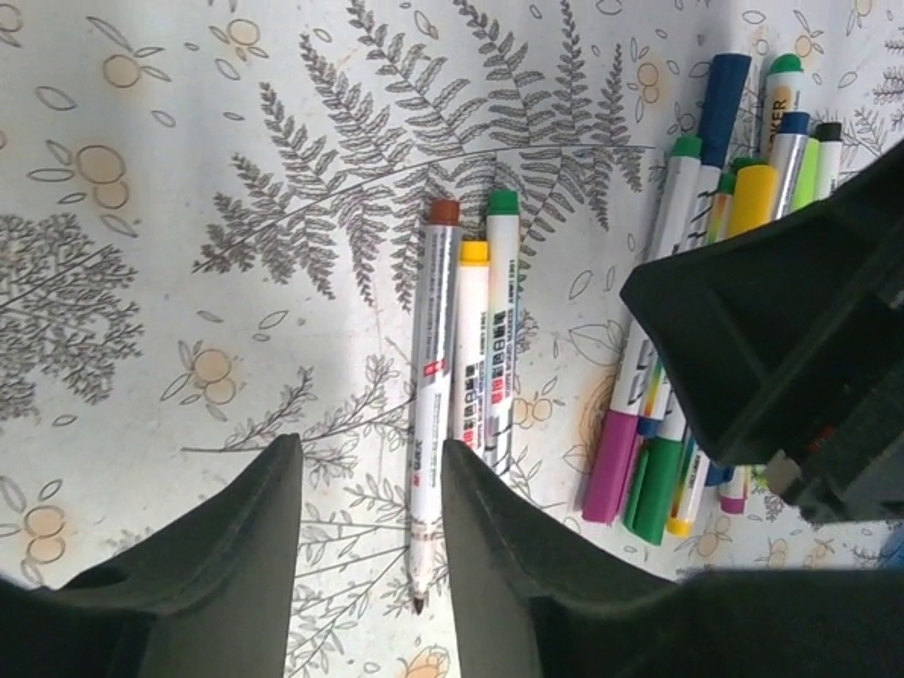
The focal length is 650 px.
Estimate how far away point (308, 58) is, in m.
0.181
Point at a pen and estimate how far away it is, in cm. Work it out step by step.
Position in the image: (433, 352)
Edge pixels: (416, 611), (443, 201)
Apparent size = √((443 - 416)² + (611 - 201)²) = 411 px
Actual size ≈ 13.4 cm
Distance from the camera = focal length · actual size / apparent size = 650 · 13.4 / 411 = 21.2 cm
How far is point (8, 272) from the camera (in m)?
0.162
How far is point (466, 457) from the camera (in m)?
0.129
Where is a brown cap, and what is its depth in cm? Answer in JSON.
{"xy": [442, 216], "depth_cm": 19.7}
